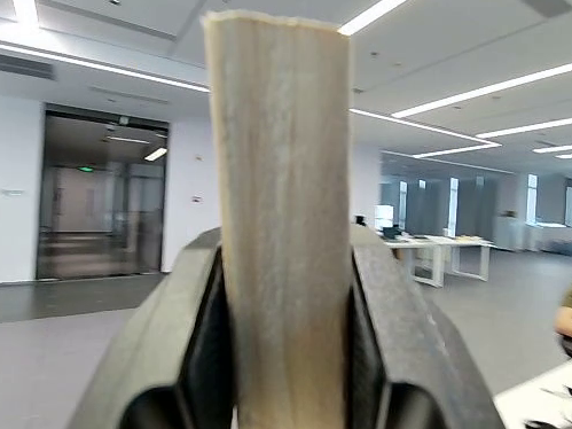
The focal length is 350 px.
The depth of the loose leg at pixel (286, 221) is 6.2 cm.
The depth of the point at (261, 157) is 6.1 cm.
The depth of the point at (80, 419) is 4.9 cm.
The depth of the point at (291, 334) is 6.6 cm.
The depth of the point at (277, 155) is 6.1 cm.
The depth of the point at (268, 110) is 6.0 cm.
